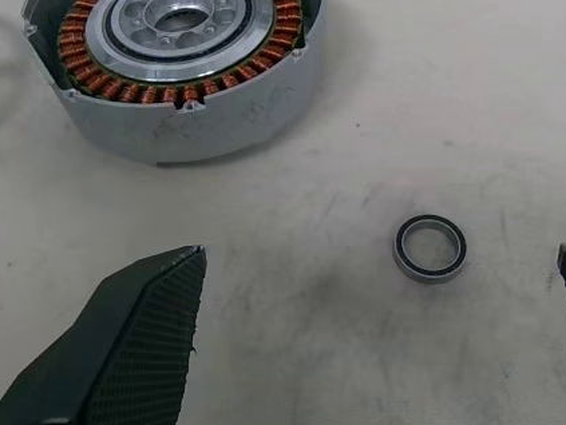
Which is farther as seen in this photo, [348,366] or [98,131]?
[98,131]

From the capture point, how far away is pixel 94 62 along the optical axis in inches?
5.96

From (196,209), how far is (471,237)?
75 mm

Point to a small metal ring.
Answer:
(430, 246)

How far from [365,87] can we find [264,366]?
0.090 meters

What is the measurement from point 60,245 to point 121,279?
2.82 inches

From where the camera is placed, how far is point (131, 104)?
0.142 metres

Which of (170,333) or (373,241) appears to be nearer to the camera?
(170,333)

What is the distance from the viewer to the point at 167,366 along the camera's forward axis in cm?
8.0

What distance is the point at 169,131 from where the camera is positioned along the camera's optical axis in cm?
14.6

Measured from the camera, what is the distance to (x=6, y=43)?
182 millimetres

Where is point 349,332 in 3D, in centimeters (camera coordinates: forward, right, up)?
(12.9, 1.6, -2.9)

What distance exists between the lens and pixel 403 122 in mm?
157

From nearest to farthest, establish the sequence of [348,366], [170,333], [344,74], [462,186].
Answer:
1. [170,333]
2. [348,366]
3. [462,186]
4. [344,74]

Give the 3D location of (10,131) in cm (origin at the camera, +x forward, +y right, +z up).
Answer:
(16.4, -8.1, 2.4)

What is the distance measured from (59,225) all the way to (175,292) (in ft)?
0.247

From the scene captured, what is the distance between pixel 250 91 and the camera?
142 mm

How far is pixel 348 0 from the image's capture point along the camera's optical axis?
182 mm

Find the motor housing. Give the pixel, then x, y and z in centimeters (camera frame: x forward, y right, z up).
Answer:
(177,40), at (15.3, -3.0, 4.9)
